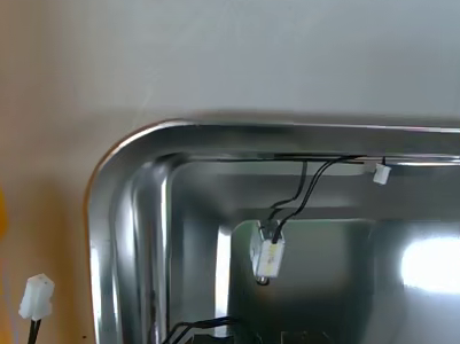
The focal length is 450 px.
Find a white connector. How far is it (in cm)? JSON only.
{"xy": [37, 299], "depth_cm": 20.5}
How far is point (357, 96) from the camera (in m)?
0.196
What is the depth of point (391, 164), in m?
0.209
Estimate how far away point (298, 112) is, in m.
0.195
